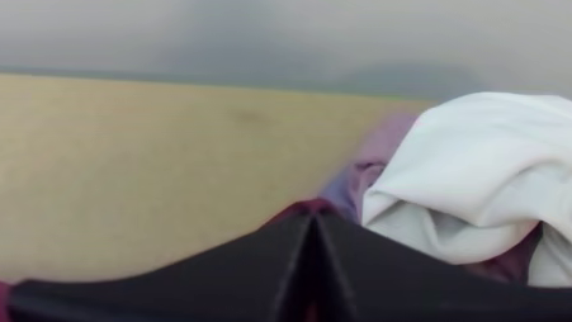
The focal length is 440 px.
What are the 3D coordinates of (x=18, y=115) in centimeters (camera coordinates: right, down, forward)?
(-25.5, -3.5, 35.7)

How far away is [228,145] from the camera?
1.230 feet

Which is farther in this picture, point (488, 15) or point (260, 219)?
point (488, 15)

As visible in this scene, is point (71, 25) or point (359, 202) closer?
point (359, 202)

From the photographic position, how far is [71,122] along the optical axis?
1.195 feet

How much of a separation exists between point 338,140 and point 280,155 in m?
0.057

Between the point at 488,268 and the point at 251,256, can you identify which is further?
the point at 488,268

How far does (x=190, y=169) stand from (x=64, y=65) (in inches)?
8.64

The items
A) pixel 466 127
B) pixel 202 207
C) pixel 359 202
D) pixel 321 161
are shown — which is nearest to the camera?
pixel 466 127

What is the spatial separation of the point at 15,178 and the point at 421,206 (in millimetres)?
313

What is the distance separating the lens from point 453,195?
0.224m

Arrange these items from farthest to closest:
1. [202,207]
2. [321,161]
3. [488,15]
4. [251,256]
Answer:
[488,15] > [321,161] > [202,207] > [251,256]

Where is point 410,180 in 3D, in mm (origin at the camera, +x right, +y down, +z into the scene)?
(67, 12, 232)

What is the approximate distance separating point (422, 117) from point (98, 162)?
0.847ft

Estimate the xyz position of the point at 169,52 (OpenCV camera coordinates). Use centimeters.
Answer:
(-12.5, -11.3, 44.2)

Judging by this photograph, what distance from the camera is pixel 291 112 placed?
412mm

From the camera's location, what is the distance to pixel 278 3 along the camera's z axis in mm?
415

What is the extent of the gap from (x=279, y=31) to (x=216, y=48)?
0.070m

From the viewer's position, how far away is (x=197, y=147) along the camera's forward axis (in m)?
0.368

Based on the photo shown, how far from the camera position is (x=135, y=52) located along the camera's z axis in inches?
17.22

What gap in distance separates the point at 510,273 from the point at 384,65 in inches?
12.05

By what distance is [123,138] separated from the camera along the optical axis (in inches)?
14.23

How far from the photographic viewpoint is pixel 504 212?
21.5cm
